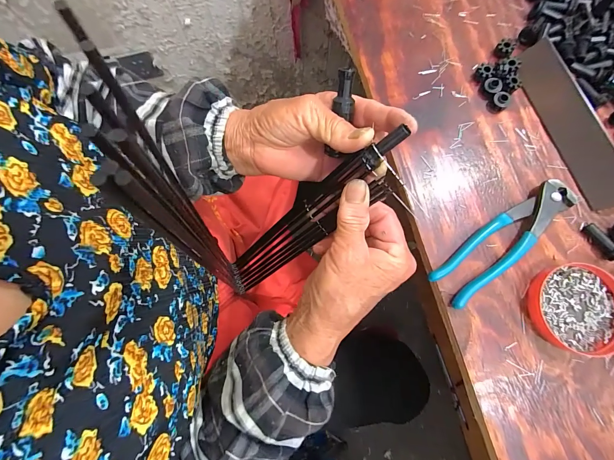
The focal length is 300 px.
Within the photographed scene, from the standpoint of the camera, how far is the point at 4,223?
0.451 feet

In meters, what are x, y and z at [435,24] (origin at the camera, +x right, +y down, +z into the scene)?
(0.157, -0.250, 0.360)

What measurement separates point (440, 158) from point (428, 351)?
86.7 centimetres

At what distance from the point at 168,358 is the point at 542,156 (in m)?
0.40

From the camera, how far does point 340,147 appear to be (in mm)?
221

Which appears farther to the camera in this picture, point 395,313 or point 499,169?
point 395,313

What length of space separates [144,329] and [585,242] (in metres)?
0.40

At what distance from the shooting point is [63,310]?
0.15m

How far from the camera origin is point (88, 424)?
147 millimetres

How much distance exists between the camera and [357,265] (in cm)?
21.0

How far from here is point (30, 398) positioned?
0.413ft

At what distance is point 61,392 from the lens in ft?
0.46

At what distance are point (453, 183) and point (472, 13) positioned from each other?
0.23 metres

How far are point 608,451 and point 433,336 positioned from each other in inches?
30.54

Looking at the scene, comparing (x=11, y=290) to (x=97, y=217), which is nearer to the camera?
(x=11, y=290)

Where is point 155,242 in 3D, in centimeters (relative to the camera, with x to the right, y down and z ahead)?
(-11.3, 1.0, 22.0)

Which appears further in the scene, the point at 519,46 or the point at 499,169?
the point at 519,46

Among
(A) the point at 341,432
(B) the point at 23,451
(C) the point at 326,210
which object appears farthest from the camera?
(A) the point at 341,432

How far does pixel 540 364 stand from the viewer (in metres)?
0.27

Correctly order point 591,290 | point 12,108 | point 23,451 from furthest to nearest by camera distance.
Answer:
point 591,290 → point 12,108 → point 23,451

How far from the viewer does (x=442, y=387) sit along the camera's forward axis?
37.92 inches

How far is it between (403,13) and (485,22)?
3.90 inches

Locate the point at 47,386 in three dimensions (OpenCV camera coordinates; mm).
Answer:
(-116, 70, 132)
